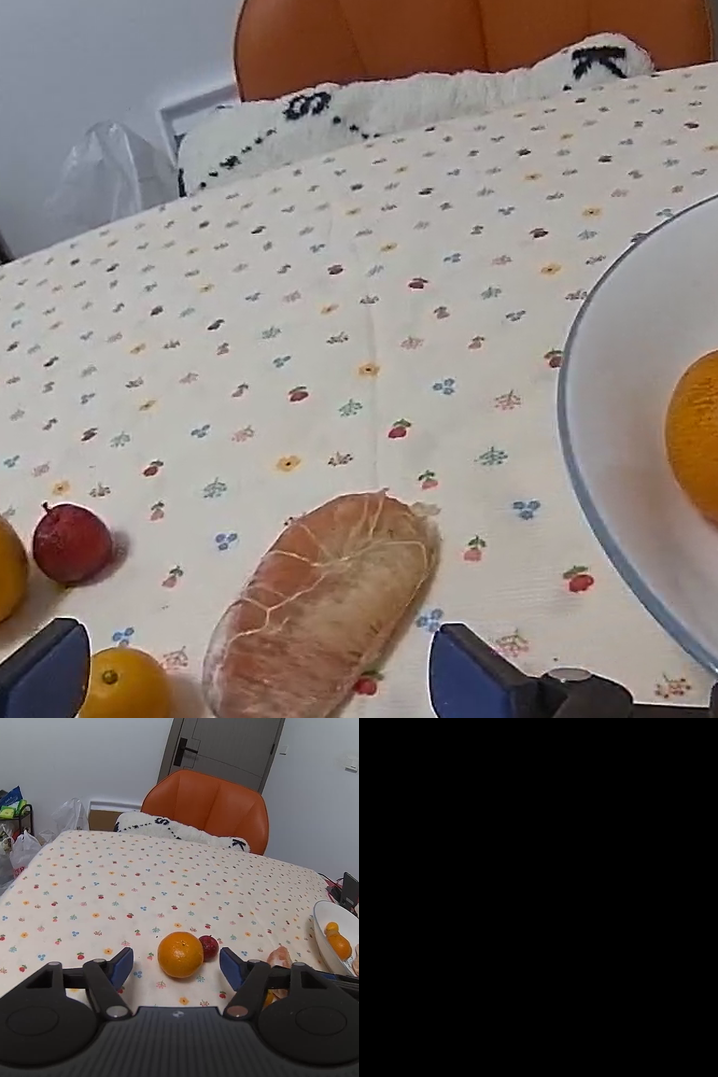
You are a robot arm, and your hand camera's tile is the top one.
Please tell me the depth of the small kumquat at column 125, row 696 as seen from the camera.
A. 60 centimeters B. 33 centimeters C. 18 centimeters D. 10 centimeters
C.
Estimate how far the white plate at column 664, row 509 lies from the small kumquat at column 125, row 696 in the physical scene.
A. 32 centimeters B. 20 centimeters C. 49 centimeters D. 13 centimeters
D.
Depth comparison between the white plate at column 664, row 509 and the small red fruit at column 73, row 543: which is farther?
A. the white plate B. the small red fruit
B.
